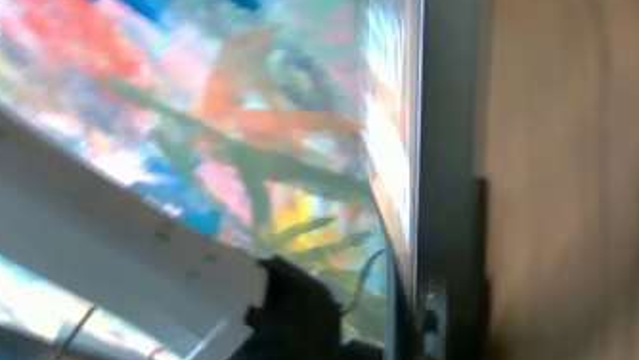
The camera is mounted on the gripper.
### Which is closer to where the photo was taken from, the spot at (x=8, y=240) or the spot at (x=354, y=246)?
the spot at (x=8, y=240)

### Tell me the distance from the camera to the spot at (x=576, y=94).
17.0 inches

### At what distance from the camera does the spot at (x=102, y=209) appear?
13.5 inches

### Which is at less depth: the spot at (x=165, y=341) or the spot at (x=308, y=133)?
the spot at (x=165, y=341)

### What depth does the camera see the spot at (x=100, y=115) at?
46.4 inches

